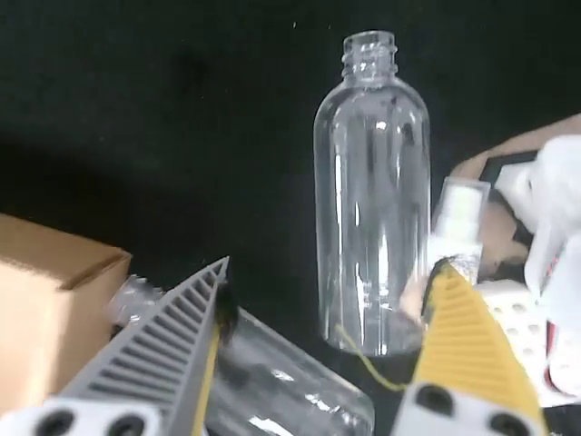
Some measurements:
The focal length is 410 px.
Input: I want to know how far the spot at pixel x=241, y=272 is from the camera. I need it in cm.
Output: The spot at pixel x=241, y=272 has a depth from the camera of 18.9 centimetres.
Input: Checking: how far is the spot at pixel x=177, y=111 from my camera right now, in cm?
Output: From the lens, the spot at pixel x=177, y=111 is about 18.6 centimetres away.
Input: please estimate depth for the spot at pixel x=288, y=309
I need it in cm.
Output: Along the camera's viewing axis, the spot at pixel x=288, y=309 is 19.0 centimetres out.
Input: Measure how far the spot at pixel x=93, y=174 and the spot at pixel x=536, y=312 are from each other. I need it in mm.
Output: As the crow flies, the spot at pixel x=93, y=174 to the spot at pixel x=536, y=312 is 200 millimetres.
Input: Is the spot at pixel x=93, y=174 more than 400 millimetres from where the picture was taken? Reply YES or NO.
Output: NO
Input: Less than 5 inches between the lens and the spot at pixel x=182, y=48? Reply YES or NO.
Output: NO
